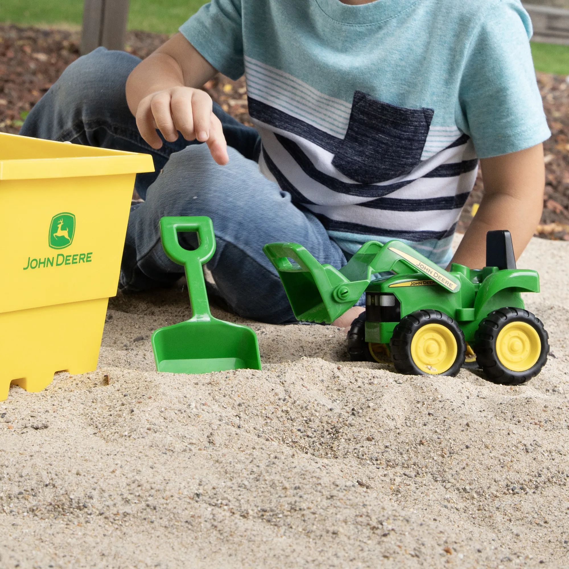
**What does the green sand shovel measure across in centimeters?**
6.1cm

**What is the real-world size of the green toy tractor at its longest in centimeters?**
17.9cm

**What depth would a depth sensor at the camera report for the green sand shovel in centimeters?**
62.5cm

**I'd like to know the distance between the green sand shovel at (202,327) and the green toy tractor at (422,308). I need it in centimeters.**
13.5cm

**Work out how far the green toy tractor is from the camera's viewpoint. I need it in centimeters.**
63.3cm

